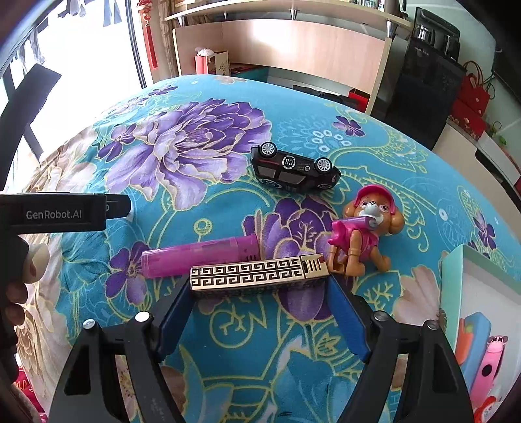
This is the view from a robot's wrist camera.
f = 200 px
[INFO] distance between the translucent magenta lighter located at <199, 257> and the teal blanket located at <228, 342>: 5.6 cm.
[INFO] true width of the gold-and-black patterned rectangular lighter located at <257, 277>: 1.6 cm.
